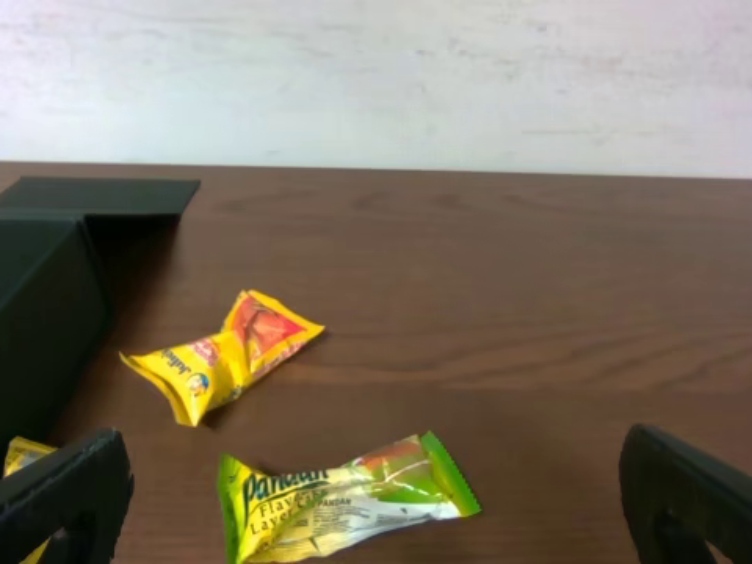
In the image, which direction should the green packet at x=303, y=514 be nudged to increase its distance from the yellow packet at x=28, y=447, right or left? Answer: right
To stop the yellow packet at x=28, y=447 from being pushed sideways into the green packet at x=303, y=514, which side of the yellow packet at x=28, y=447 should a stopper go on, right or left, as the camera sees it? Answer: right
